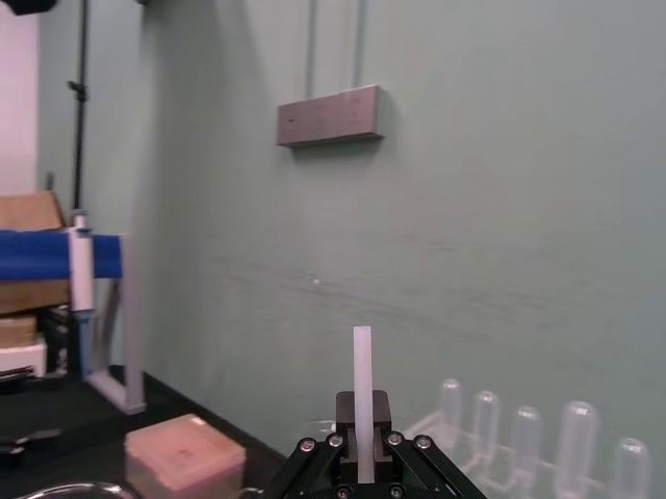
[request] How far is the point at [457, 402] from me, looking through this camera?
[reply] 251 mm
[request] Which is the more distant of the point at [114, 367] and the point at [638, 477]?
[reply] The point at [114, 367]
[request] Need the closer of the point at [596, 266] and the point at [387, 37] to the camera.
[reply] The point at [596, 266]
